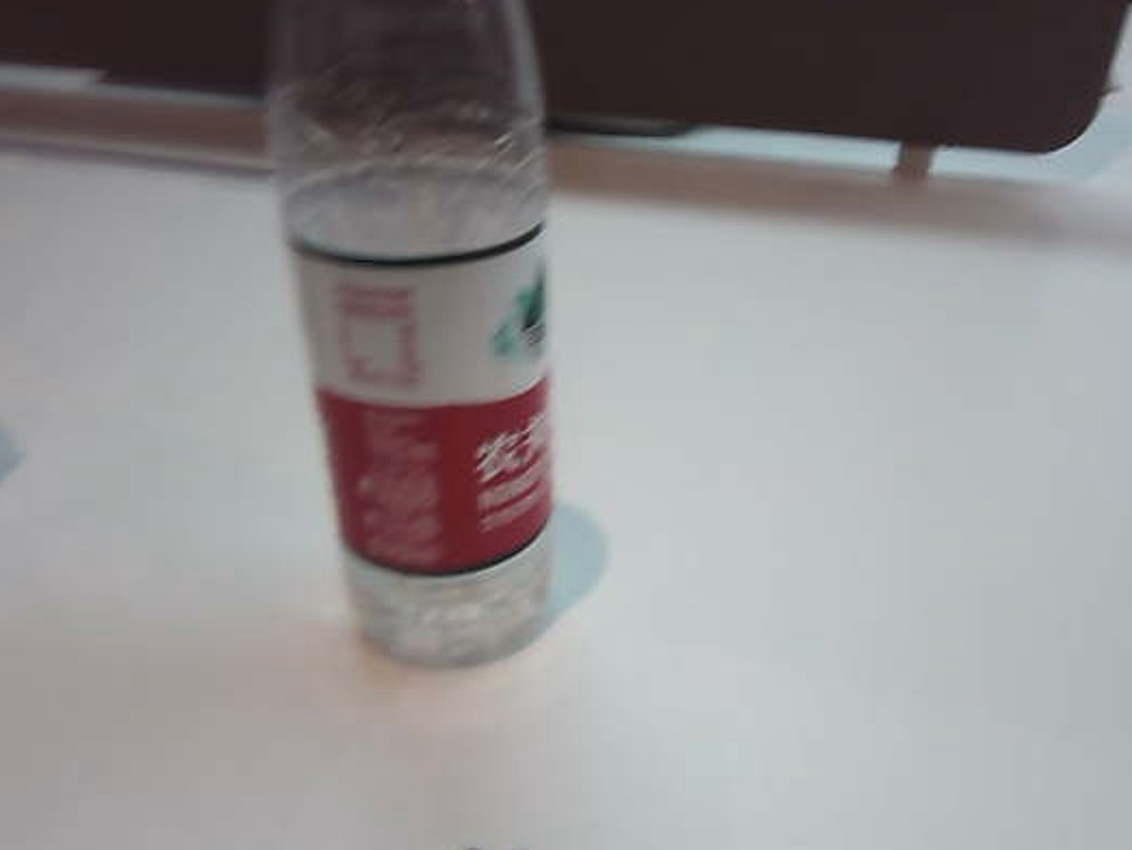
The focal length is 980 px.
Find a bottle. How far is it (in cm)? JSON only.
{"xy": [404, 98], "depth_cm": 20.8}
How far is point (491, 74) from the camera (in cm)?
21.2
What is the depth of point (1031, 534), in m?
0.353
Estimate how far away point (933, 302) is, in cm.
50.7
